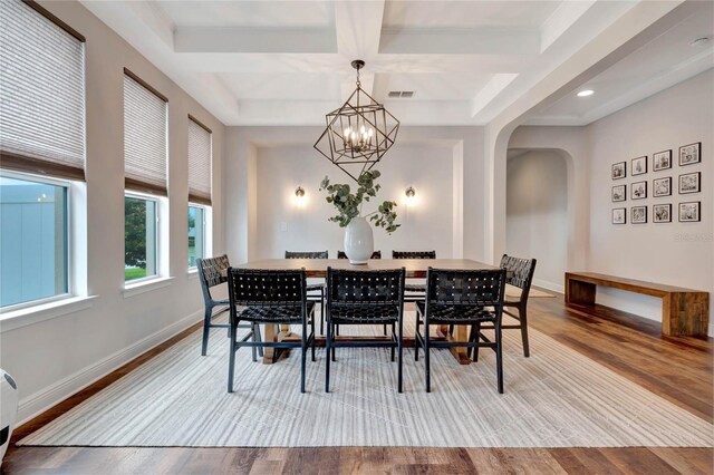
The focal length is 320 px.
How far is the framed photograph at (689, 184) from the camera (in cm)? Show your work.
Edge pixels: (678, 182), (700, 182)
True size ≈ 25.2 cm
Size in the image = 700 - 678 = 22 px
Depth = focal length * true size / size in the image = 320 * 25.2 / 22 = 366.5 cm
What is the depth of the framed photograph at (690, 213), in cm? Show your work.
Edge pixels: (678, 211), (701, 211)
True size ≈ 25.4 cm
Size in the image = 701 - 678 = 23 px
Depth = focal length * true size / size in the image = 320 * 25.4 / 23 = 353.4 cm
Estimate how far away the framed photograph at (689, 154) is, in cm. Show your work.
Edge pixels: (690, 143), (690, 165)
True size ≈ 23.5 cm
Size in the image = 165 - 143 = 22 px
Depth = focal length * true size / size in the image = 320 * 23.5 / 22 = 341.8 cm
